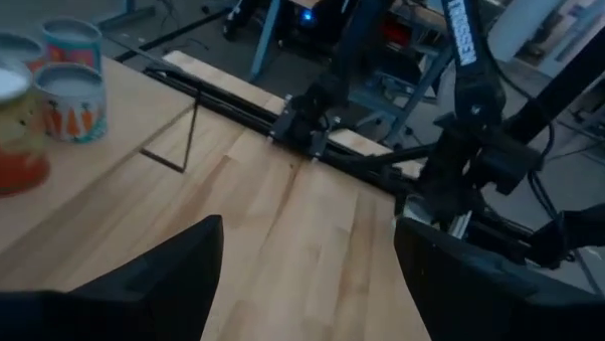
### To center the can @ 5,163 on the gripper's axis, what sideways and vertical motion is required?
left 234 mm, down 21 mm

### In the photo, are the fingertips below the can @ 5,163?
yes

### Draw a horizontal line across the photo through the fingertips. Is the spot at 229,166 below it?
no

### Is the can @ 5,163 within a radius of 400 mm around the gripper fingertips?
yes

